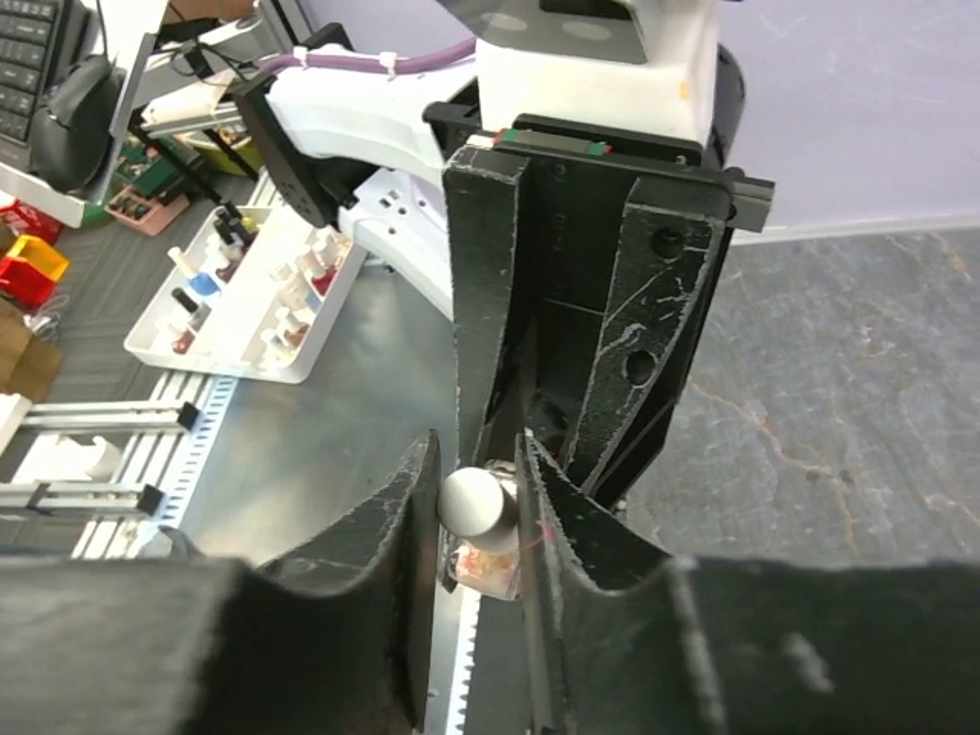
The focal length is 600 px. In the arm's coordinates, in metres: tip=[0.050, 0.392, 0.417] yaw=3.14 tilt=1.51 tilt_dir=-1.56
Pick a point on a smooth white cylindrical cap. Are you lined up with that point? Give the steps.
Smooth white cylindrical cap: pixel (478, 512)
Going straight down, the gripper lands at: (600, 699)
Error right in the picture ≈ 0.002 m
Error up in the picture ≈ -0.020 m (measured parallel to the ground, though from here the point appears above the landing spot)
Picture right, in the arm's axes = (cos(yaw), sin(yaw)) = (cos(3.14), sin(3.14)) = (-1.000, 0.002)
Picture up, in the arm's axes = (-sin(yaw), cos(yaw)) = (-0.002, -1.000)
Move = error right * picture right + error up * picture up = 0.002 * (-1.000, 0.002) + (-0.020) * (-0.002, -1.000) = (-0.002, 0.020) m
New position = tip + move = (0.050, 0.392) + (-0.002, 0.020) = (0.048, 0.412) m
Distance to move = sqrt((-0.002)^2 + 0.020^2) = 0.02010 m
Lined up (within 0.02 m)? 0.02010 >= 0.02, so no
